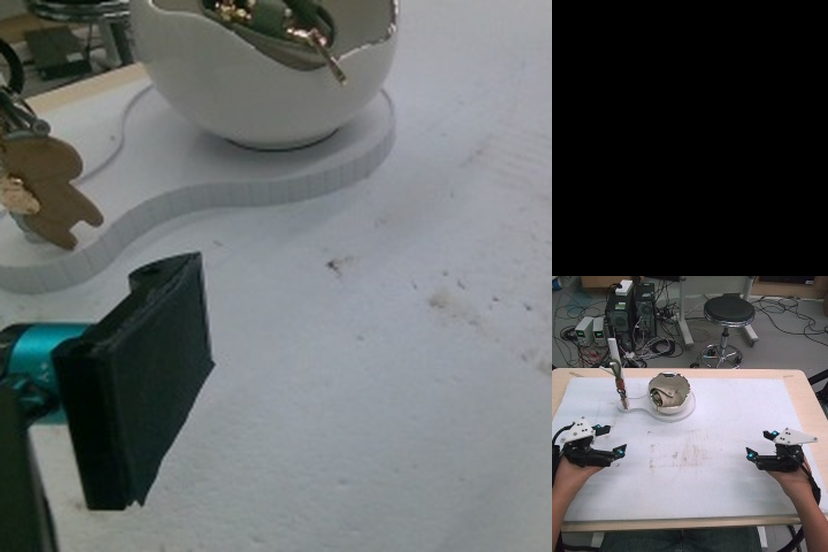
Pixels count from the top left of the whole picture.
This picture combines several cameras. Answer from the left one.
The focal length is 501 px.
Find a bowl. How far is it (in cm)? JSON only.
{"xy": [261, 79], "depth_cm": 22.2}
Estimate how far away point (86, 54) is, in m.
1.842
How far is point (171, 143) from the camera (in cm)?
28.1
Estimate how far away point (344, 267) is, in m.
0.230
